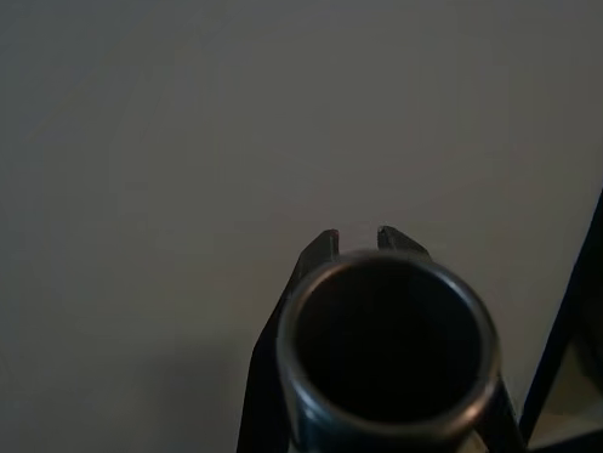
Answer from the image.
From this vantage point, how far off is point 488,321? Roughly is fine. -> 63 mm.
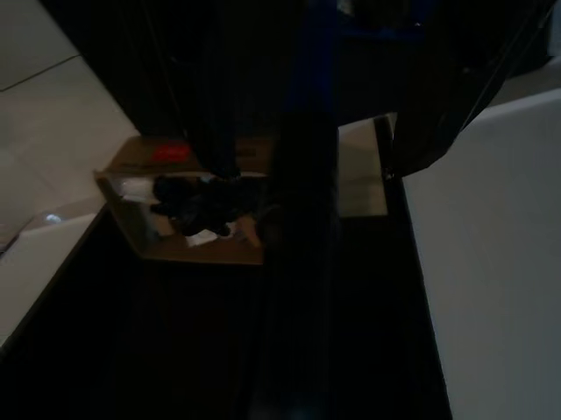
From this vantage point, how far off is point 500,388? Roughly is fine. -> 335 mm.
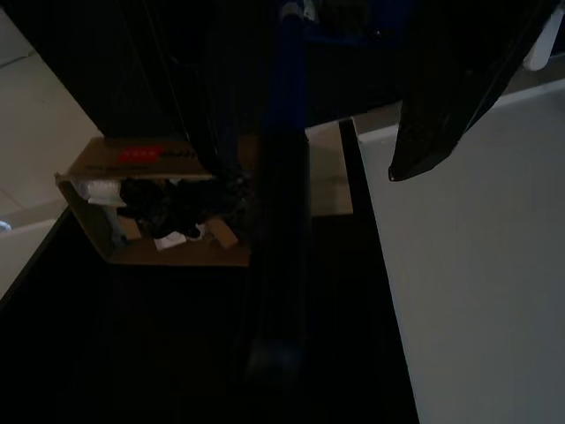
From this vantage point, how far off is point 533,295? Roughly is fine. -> 406 mm.
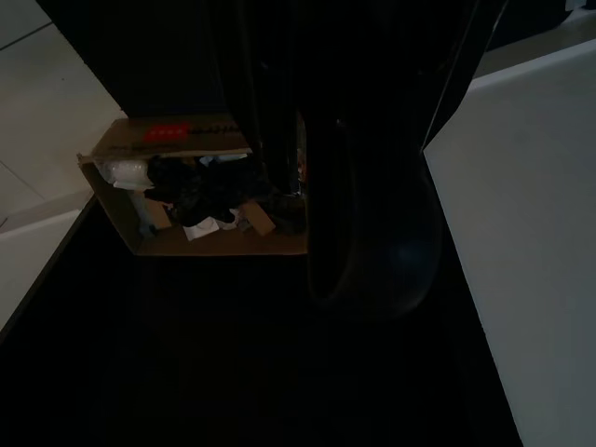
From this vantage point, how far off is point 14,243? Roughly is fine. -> 855 mm.
